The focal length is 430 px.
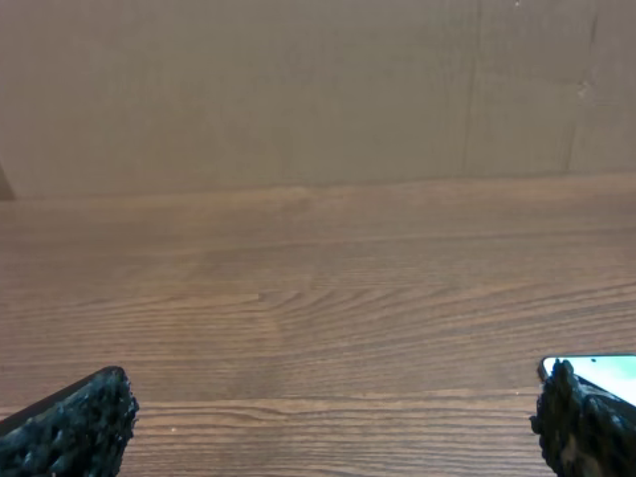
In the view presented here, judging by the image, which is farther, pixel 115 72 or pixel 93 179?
pixel 93 179

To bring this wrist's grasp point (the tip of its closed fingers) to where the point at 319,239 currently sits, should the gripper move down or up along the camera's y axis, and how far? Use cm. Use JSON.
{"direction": "up", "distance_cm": 3.3}

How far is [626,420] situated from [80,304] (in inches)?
18.18

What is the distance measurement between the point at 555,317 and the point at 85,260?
493mm

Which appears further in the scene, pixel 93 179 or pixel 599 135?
pixel 93 179

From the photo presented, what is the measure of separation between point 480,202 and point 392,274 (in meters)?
0.200

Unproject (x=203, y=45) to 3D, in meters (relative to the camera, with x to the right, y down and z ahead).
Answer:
(-0.146, -0.247, 0.560)

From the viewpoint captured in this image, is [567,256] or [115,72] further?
[115,72]

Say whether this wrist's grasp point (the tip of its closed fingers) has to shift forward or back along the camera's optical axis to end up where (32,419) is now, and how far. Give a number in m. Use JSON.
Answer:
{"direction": "back", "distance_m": 0.024}

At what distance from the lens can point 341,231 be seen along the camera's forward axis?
0.507 metres

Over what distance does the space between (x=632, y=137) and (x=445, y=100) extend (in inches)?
10.51

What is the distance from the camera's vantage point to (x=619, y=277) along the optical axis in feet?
1.247

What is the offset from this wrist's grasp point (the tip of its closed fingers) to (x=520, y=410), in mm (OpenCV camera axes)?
(128, 78, 178)

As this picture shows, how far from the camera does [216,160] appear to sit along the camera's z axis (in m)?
0.633

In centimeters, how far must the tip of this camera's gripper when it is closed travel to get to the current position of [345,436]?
19.9

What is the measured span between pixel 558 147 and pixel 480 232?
22.1 centimetres

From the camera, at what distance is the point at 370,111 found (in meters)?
0.581

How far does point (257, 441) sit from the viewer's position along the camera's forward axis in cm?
27.5

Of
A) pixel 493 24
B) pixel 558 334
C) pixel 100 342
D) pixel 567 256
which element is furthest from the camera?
pixel 493 24

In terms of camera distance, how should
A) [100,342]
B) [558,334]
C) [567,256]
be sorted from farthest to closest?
[567,256] > [100,342] > [558,334]

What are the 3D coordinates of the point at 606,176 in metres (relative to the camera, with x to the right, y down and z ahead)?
(0.401, -0.086, 0.571)

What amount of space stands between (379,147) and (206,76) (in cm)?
25.1

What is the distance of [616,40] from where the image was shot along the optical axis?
513mm

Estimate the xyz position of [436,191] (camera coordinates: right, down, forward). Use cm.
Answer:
(16.2, -6.4, 58.0)

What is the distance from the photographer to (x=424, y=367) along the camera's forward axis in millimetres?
313

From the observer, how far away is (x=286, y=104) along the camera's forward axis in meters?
0.585

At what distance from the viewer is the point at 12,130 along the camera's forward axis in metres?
0.638
